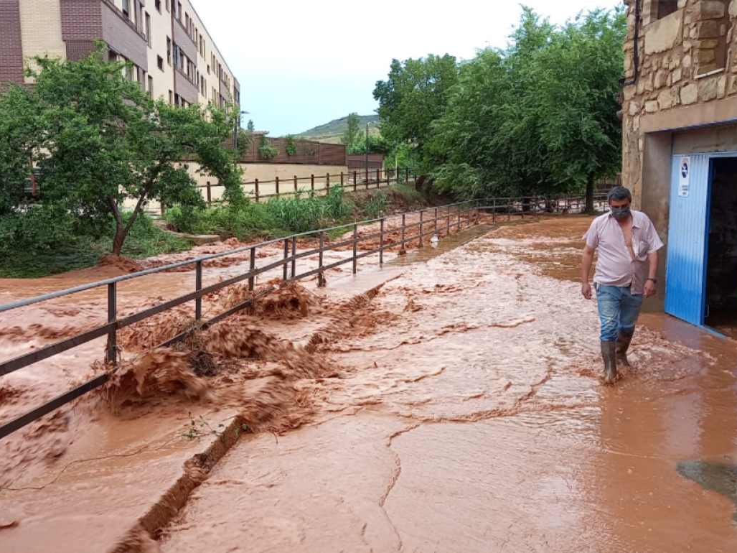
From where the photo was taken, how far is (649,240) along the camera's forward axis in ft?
22.2

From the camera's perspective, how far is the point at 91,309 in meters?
10.4

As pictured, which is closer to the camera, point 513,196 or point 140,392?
point 140,392

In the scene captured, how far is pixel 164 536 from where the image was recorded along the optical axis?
3.70 m

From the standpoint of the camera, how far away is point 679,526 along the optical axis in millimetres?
3901

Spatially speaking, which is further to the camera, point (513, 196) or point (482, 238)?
point (513, 196)

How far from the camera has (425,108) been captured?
1750 inches

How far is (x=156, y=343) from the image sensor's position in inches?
259

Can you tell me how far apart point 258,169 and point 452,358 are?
37250mm

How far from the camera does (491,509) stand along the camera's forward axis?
13.5 ft

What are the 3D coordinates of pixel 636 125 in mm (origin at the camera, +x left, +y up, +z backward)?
(-3557, 2010, -9896)

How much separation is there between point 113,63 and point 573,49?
19.1m

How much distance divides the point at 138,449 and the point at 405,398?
7.87ft

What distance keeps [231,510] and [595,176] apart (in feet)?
97.4

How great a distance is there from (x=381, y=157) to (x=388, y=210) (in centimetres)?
2652

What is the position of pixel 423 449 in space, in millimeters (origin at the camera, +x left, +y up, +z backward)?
(-380, -1191, -5083)

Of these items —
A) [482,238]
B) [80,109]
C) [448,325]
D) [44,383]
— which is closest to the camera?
[44,383]

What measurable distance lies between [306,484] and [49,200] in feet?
40.3

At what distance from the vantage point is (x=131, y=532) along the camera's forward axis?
3496 millimetres

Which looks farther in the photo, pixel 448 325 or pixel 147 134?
pixel 147 134

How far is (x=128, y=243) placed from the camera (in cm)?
1873

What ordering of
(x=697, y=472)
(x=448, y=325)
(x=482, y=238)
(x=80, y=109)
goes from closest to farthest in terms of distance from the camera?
(x=697, y=472) → (x=448, y=325) → (x=80, y=109) → (x=482, y=238)

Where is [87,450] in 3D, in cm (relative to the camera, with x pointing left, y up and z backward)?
(184, -114, -476)
